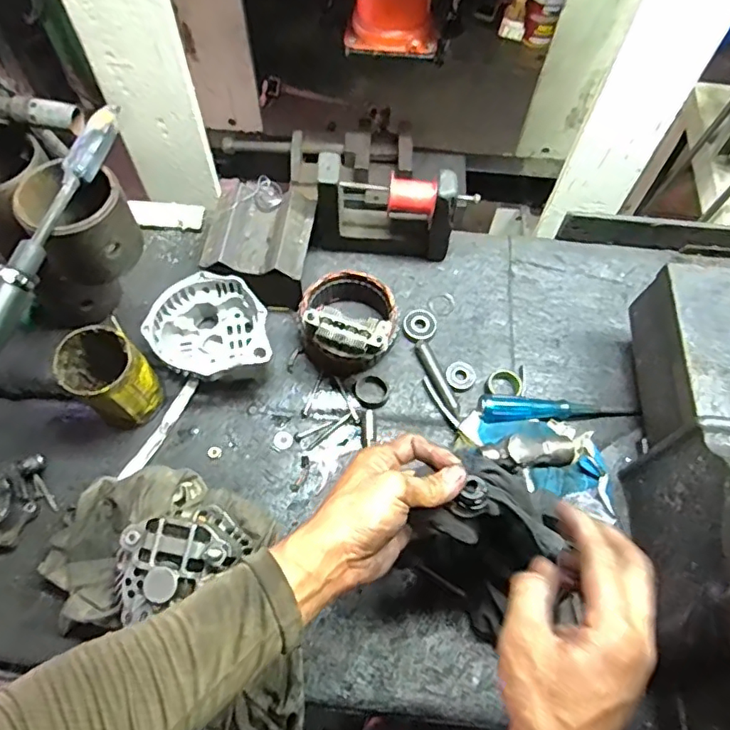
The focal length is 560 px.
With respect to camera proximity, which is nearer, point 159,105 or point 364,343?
point 364,343

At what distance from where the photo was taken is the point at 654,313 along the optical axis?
59.9 cm

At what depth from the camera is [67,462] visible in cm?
63.8

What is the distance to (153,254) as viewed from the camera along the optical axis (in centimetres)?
74.7

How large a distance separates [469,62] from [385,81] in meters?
0.324

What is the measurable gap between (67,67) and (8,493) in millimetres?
1859

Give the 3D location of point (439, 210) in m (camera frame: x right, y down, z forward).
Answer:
(0.087, -0.180, 0.652)

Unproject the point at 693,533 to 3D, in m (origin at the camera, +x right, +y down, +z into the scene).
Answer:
(0.267, 0.137, 0.453)

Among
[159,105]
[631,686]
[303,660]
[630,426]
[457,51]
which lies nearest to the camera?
[631,686]

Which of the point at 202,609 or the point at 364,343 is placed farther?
the point at 364,343

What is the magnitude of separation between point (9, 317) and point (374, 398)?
369 mm

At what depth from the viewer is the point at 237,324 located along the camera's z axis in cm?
68.8

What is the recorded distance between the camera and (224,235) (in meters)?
0.649

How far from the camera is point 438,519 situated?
42.4 cm

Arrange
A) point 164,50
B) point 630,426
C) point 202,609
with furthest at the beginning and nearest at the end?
point 164,50 > point 630,426 > point 202,609

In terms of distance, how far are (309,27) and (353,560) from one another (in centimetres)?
238.9

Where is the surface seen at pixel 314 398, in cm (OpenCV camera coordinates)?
(-6.1, 3.9, 66.3)

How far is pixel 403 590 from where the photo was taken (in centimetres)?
57.0

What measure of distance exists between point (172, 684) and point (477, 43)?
2333 millimetres

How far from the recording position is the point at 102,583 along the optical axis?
531 millimetres

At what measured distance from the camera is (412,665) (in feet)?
1.762

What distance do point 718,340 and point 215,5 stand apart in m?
0.940

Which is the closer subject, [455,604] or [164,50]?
[455,604]
